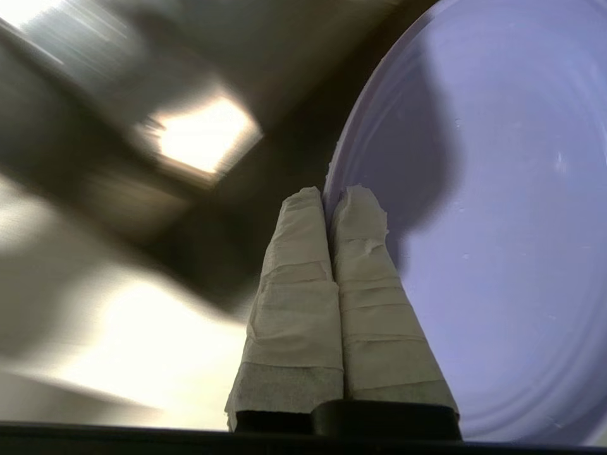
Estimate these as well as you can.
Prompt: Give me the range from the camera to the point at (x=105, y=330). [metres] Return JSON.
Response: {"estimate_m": 0.263}

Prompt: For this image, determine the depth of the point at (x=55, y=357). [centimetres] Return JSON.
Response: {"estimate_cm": 25.6}

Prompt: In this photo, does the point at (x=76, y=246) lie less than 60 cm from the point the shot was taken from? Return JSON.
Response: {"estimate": true}

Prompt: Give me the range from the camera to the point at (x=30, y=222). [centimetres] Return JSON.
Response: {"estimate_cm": 21.5}

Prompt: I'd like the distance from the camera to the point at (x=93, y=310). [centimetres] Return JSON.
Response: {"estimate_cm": 25.3}

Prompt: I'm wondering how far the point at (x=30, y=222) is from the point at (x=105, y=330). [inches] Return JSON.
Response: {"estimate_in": 3.5}

